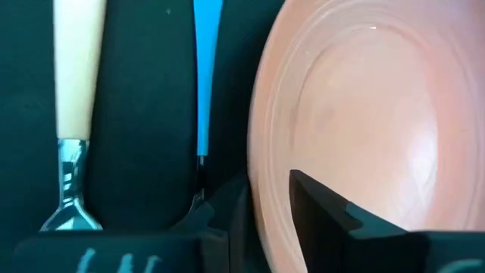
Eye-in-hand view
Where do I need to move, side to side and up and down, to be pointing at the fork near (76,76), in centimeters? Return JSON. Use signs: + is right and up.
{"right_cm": -7.7, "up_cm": 4.4}
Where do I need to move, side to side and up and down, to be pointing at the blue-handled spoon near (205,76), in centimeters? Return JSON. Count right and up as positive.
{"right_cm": -2.8, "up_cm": 4.2}
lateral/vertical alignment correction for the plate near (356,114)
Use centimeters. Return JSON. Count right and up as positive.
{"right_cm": 5.4, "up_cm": 2.0}
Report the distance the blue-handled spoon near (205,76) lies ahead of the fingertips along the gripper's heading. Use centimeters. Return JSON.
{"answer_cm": 2.5}
